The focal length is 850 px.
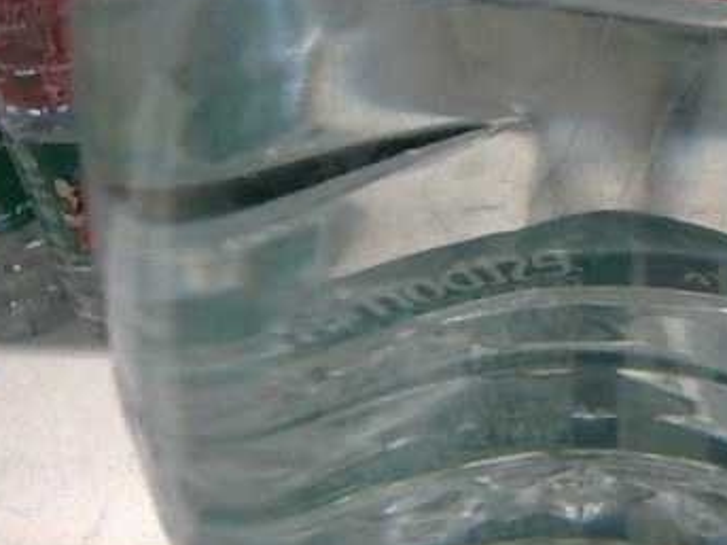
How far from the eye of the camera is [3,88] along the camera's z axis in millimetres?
341

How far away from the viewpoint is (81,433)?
0.383m

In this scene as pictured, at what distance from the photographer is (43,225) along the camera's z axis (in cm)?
38.6

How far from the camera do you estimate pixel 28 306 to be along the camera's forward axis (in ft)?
1.384

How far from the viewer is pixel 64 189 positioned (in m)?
0.360
